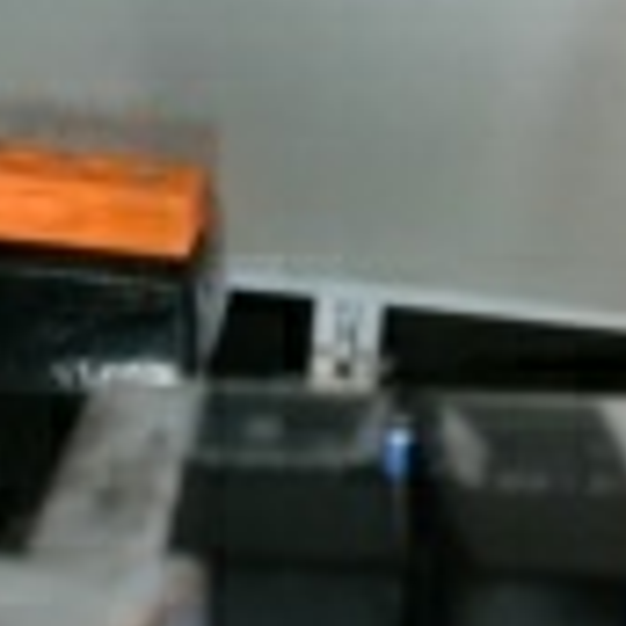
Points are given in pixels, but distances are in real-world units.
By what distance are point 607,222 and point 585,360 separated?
0.166 meters

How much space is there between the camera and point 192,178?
0.226 metres

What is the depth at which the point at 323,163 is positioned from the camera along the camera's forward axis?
0.745 feet

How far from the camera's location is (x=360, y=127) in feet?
0.730

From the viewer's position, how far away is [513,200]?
22.7cm

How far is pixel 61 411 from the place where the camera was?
1.013 metres

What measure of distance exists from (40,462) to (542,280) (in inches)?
33.48

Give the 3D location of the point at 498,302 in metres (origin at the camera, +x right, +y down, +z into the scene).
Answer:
(0.041, -0.002, 0.240)

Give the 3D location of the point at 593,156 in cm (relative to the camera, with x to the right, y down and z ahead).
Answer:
(5.7, -3.2, 22.0)

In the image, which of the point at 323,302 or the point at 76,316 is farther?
the point at 323,302

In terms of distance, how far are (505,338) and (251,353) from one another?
9.4 centimetres

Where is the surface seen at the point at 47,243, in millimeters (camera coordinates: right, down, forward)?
(-54, -14, 227)

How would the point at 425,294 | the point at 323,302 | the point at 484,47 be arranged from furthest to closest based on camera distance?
the point at 323,302, the point at 425,294, the point at 484,47

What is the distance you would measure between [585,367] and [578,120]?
0.603 ft

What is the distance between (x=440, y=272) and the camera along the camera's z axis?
237mm

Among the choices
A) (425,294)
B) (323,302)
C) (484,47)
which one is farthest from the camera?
(323,302)

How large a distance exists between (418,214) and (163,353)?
0.201ft

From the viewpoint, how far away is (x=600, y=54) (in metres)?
0.211

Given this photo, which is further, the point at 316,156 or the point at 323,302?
the point at 323,302

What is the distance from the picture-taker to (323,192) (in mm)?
230

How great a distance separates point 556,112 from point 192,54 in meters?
0.073

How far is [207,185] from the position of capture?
0.232m

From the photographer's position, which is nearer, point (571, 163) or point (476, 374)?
point (571, 163)
